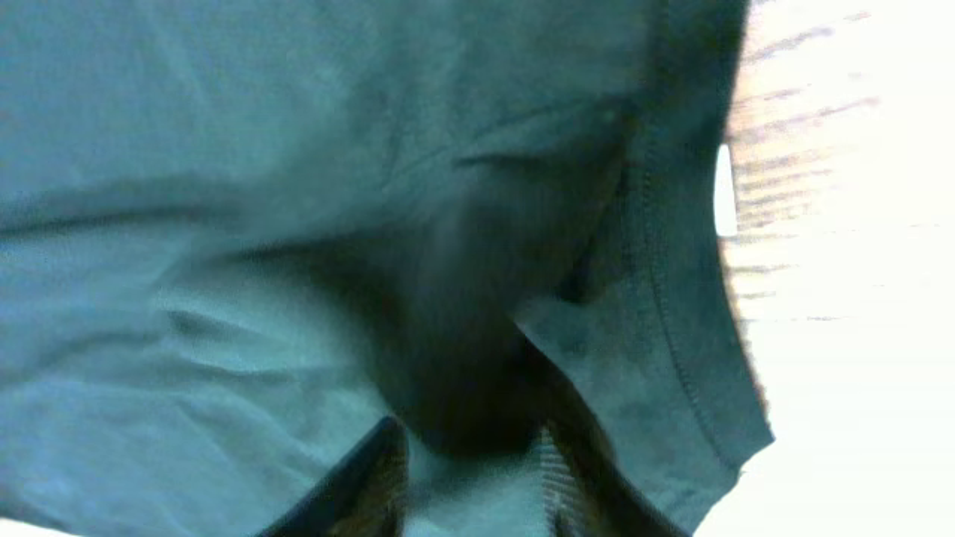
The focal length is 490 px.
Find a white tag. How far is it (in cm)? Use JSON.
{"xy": [724, 196], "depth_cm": 13.6}
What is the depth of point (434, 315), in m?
0.169
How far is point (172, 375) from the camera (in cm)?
23.6
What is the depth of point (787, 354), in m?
0.152
